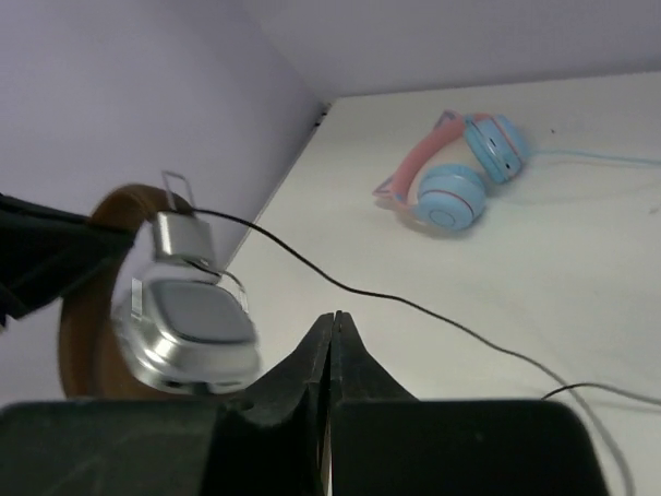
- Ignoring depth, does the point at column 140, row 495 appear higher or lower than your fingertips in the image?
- lower
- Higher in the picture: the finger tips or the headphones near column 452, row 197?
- the headphones near column 452, row 197
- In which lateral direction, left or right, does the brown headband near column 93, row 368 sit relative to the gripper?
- left
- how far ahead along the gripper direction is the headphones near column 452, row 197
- approx. 29.6 centimeters
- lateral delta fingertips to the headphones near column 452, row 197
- 12.2 centimeters to the right
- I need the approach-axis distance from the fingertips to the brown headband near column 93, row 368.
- approx. 5.2 centimeters
